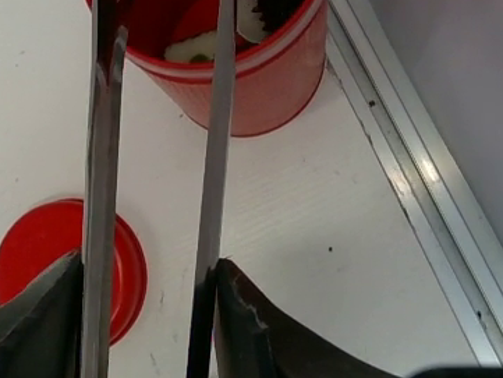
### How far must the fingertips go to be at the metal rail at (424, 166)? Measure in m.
about 0.259 meters

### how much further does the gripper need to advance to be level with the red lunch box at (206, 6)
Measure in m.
about 0.256 meters

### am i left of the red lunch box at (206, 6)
yes

